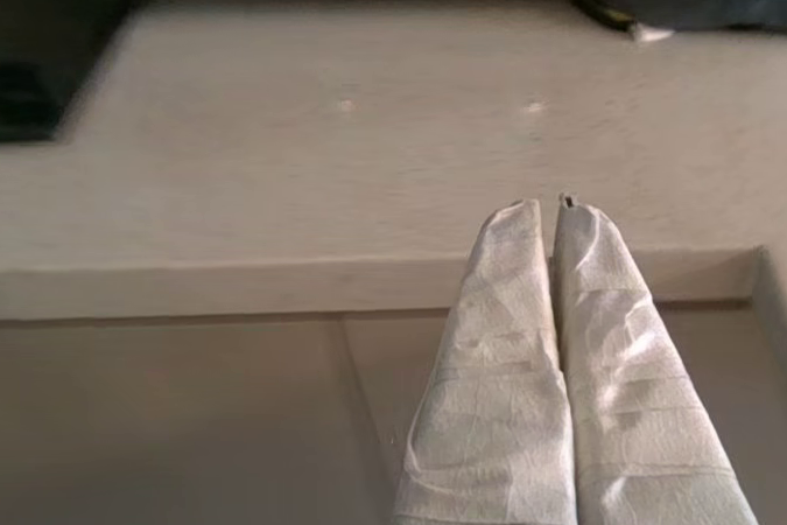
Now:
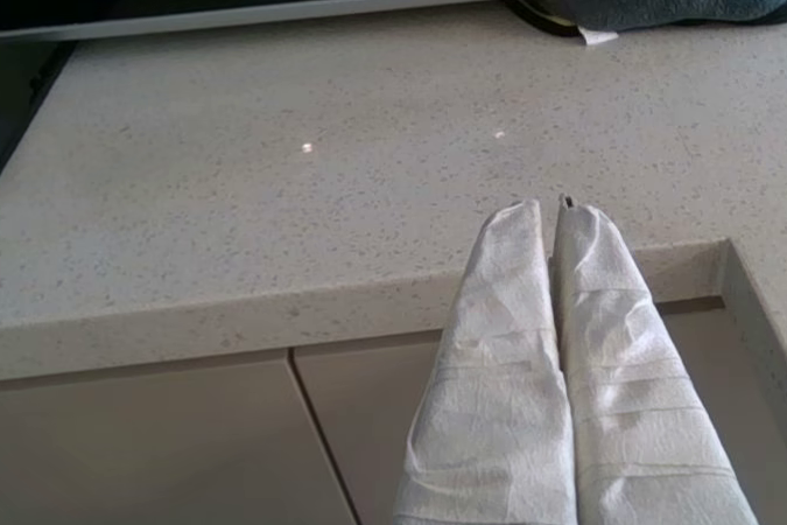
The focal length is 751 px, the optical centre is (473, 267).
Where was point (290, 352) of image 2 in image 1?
[340, 316]
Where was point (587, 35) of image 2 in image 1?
[643, 31]
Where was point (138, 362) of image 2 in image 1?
[194, 313]
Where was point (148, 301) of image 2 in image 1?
[209, 257]
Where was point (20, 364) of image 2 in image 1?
[85, 305]
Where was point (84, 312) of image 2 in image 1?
[149, 262]
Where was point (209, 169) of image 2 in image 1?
[269, 134]
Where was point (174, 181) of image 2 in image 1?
[236, 143]
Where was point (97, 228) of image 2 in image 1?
[162, 182]
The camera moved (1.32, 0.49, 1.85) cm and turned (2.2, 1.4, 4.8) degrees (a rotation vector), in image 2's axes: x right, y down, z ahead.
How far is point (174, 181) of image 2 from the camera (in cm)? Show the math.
Same point in image 1: (236, 143)
Lens distortion: small
Without the rotation = (236, 143) rotated by (-2.2, -1.4, -4.8) degrees = (209, 193)
Parallax in x = 209 - 174 = 35 px
Pixels from centre = 209 - 473 = -264 px
Depth = (focal length × move right - pixels from centre × move ahead) / parallax = (751 × 1.32 - (-264) × 1.85) / 35 = (991.32 - (-488.4)) / 35 = 1479.72 / 35 = 42.3 cm
